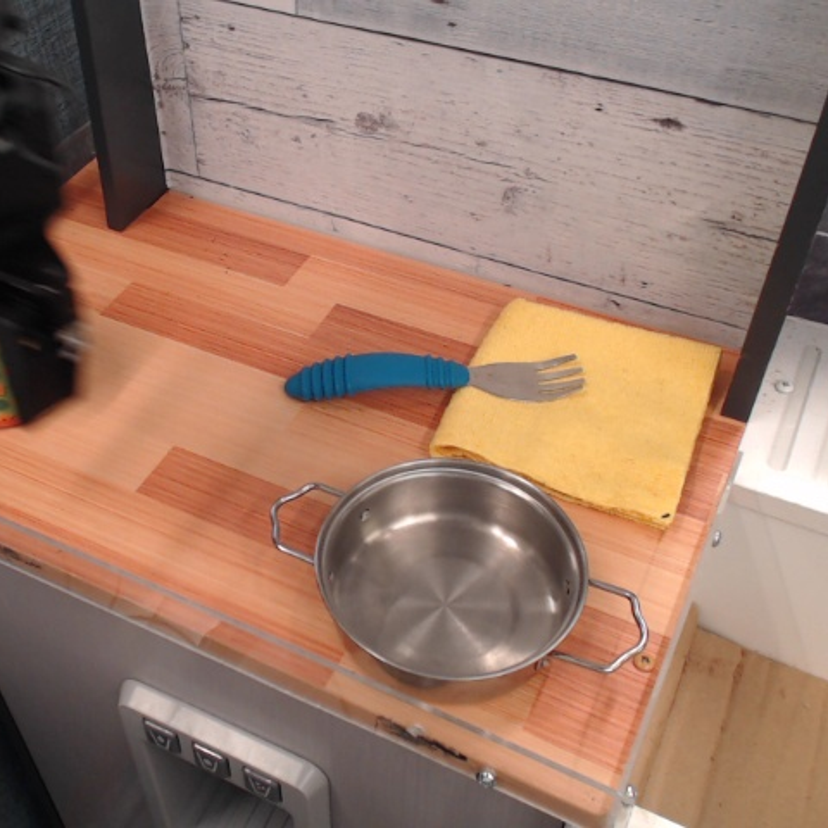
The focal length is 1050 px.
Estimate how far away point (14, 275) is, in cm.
33.2
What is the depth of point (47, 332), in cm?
34.3
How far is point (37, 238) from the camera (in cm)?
34.8
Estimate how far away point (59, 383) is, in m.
0.38
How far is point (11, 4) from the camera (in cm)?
33.2
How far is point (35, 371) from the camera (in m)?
0.35
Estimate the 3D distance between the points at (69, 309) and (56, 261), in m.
0.02
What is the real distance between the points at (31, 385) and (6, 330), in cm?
2.4
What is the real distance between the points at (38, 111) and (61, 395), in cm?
10.0
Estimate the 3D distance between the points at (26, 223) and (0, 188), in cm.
1.7
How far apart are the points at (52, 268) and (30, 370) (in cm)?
3.7
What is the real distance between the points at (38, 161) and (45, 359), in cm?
6.6
